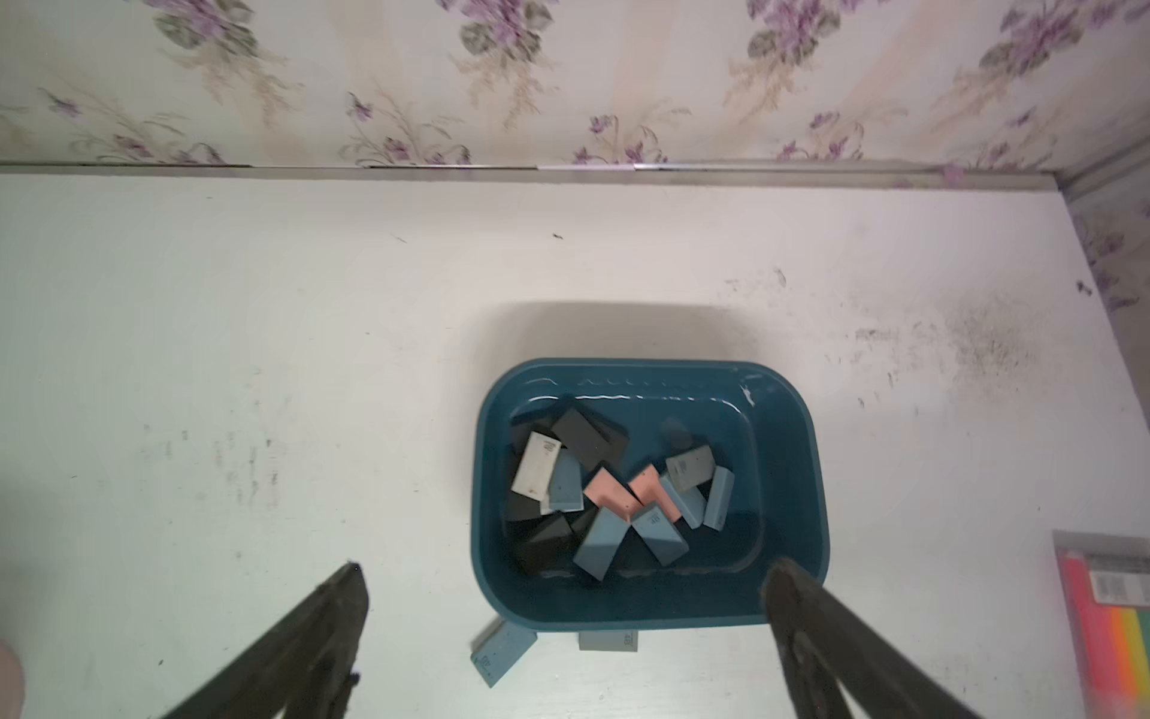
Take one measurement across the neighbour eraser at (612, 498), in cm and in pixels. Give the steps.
True size ≈ 4.0 cm
Endpoints: (592, 479), (630, 516)
Size in the image = √((630 − 592)² + (516 − 479)²) = 53 px
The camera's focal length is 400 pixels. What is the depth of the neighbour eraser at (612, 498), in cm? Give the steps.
Distance from the camera = focal length × true size ÷ size in the image = 400 × 4.0 ÷ 53 = 30.2 cm
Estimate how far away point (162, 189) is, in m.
0.37
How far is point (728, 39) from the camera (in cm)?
33.0
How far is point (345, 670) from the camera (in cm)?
8.6
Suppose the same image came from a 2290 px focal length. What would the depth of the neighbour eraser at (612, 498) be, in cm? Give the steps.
Distance from the camera = focal length × true size ÷ size in the image = 2290 × 4.0 ÷ 53 = 172.8 cm
